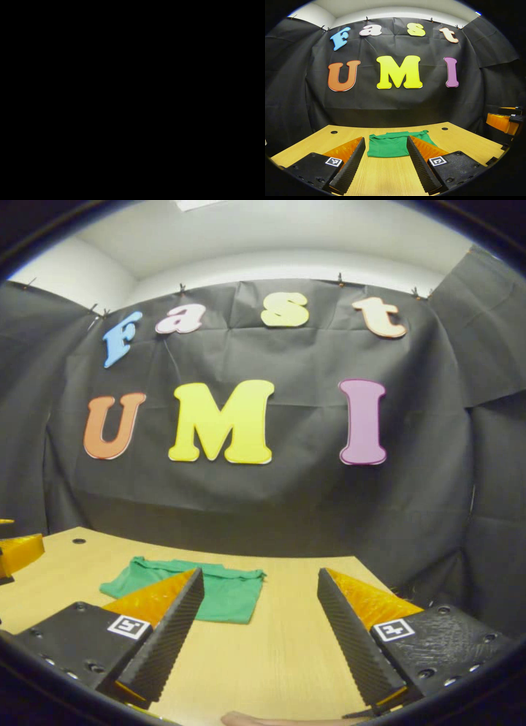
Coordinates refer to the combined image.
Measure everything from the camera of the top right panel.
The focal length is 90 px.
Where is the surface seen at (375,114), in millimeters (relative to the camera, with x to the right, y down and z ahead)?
(-138, 127, 578)

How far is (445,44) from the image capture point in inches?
23.38

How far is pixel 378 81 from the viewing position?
1.887ft

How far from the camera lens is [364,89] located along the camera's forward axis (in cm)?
56.7

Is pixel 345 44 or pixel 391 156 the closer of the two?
pixel 391 156

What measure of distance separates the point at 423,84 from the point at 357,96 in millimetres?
469

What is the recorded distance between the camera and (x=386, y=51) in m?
0.563

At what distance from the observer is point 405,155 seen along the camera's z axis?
30.1cm

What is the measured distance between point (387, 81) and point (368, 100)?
0.653 ft

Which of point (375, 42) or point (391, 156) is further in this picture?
point (375, 42)

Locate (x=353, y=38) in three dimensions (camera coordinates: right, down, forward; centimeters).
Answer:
(-35.9, -61.8, 54.3)

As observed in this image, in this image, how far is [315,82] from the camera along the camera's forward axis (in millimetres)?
482

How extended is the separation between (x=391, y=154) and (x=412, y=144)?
0.290 meters

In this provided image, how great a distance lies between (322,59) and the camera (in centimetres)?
49.3

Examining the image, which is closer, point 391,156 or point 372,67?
point 391,156

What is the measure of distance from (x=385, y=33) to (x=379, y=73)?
432 millimetres

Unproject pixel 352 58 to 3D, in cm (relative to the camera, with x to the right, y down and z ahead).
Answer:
(-32.5, -35.7, 56.0)

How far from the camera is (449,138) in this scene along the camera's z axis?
0.396 meters

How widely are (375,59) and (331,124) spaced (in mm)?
698

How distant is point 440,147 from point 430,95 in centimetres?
39.7

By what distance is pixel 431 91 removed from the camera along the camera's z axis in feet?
1.945
